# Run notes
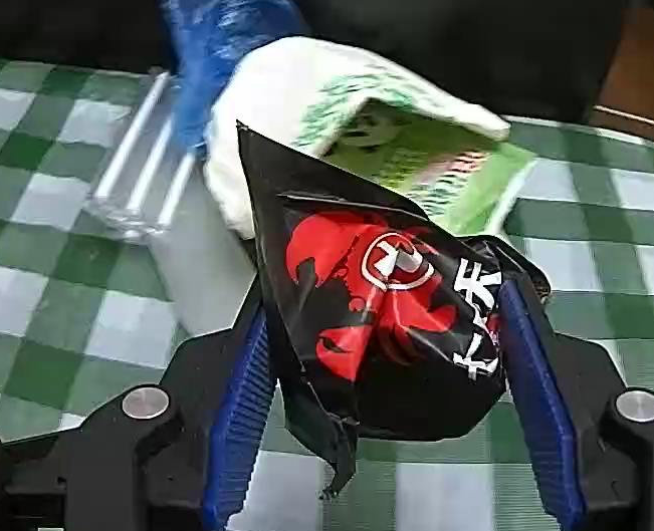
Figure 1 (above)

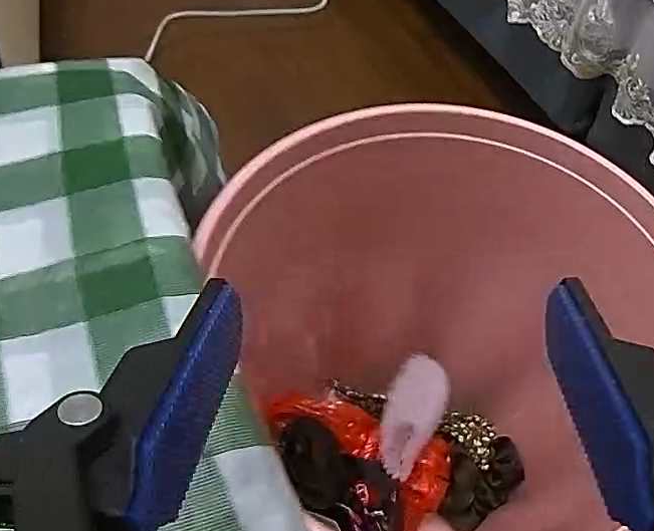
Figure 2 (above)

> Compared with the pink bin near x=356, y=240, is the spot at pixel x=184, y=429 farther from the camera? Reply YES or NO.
NO
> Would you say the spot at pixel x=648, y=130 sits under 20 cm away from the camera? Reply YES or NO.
NO
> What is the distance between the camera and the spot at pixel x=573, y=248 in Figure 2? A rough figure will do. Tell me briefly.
It's 35 cm away.
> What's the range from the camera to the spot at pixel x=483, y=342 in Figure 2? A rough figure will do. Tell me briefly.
I'd say 44 cm.
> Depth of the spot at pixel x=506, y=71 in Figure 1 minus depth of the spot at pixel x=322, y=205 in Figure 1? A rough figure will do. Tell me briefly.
Something like 20 cm.
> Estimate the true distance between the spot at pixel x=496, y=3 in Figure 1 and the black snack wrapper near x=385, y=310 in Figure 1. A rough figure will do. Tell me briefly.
About 24 cm, straight-line.
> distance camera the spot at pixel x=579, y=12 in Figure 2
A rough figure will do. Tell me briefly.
About 54 cm from the camera.
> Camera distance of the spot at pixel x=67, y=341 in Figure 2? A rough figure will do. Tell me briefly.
20 cm or so.
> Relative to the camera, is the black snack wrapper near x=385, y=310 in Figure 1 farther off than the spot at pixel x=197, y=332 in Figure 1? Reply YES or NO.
NO
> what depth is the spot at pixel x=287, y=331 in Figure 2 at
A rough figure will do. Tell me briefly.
About 39 cm from the camera.
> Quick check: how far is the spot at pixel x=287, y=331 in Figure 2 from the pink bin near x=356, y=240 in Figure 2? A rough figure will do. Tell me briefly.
Looks like 7 cm.
